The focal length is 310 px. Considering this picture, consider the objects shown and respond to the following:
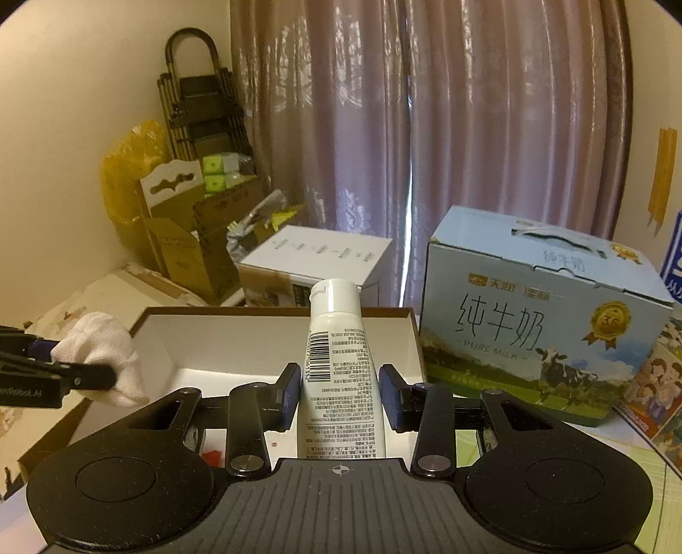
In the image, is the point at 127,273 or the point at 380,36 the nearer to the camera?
the point at 380,36

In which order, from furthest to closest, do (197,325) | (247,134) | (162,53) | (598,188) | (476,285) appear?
(247,134) > (162,53) > (598,188) > (197,325) > (476,285)

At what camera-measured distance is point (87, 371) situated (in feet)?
0.515

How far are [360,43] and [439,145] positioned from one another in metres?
0.558

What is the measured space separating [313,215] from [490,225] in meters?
1.368

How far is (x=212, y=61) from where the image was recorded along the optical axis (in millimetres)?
1376

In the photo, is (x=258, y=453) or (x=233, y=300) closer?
(x=258, y=453)

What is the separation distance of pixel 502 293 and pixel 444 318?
70 millimetres

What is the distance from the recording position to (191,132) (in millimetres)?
1376

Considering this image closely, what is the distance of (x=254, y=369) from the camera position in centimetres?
41.4

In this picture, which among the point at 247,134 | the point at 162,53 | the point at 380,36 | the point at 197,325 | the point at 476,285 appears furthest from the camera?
the point at 247,134

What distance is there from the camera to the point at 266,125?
5.044 ft

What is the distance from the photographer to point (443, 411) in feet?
0.256

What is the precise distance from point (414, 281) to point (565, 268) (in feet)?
4.050

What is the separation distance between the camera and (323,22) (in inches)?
40.98

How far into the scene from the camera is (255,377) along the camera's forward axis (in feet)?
1.372

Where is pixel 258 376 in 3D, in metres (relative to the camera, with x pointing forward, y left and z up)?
(0.418, 0.113, -0.112)

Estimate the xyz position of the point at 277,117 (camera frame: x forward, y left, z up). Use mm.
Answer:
(1445, 323, 912)

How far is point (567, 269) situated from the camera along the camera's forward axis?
23.8 centimetres

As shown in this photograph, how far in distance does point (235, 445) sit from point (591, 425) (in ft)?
1.430

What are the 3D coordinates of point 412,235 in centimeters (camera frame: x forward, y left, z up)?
(134.4, -31.3, 25.4)

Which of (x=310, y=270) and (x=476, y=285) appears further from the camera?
(x=310, y=270)

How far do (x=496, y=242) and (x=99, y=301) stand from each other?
1485mm
